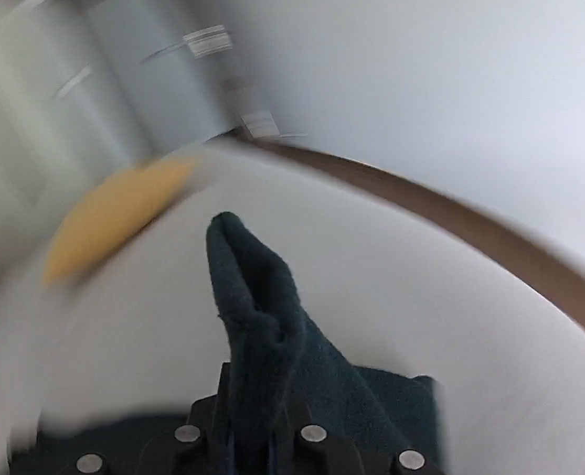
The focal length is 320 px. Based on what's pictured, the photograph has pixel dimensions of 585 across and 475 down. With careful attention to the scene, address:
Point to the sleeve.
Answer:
[266, 323]

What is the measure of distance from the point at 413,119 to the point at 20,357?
1711mm

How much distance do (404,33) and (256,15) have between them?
109.2cm

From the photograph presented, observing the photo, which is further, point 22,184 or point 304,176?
point 22,184

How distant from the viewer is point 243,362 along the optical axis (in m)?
0.08

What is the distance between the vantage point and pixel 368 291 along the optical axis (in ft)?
1.06

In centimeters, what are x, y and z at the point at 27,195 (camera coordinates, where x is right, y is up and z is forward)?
(-167.7, 35.7, 156.4)

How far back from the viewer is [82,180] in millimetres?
1761

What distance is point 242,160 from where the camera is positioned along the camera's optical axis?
773mm

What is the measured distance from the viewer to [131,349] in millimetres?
378

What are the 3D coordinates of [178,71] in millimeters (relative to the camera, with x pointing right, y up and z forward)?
(-1095, 1793, 2923)

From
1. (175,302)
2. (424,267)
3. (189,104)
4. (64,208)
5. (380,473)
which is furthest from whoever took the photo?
(189,104)

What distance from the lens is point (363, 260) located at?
0.36 m

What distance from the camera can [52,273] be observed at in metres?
0.52

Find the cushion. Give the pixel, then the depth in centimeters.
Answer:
[119, 217], 62.2 centimeters

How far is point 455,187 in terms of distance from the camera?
1.39 m

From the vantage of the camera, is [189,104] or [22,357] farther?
[189,104]

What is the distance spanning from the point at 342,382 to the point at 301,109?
2.17 meters

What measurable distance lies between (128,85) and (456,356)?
3439 mm
